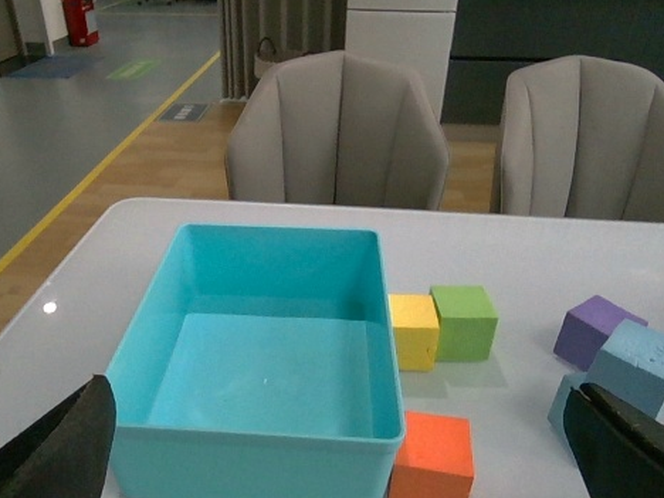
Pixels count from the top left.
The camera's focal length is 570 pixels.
From where the picture was taken, pixel (74,359) is about 597 millimeters away.
The estimated depth of pixel (464,230) from the camera is 943 millimeters.
In this photo, of pixel (351,470) and pixel (565,77), the one closer to the camera is pixel (351,470).
Pixel (155,420) lies at a distance from pixel (464,230) of about 602 millimeters.
In this image, the depth of pixel (155,420) is roughly 517 millimeters.
Pixel (312,199) has a depth from the camera of 1120 millimeters.
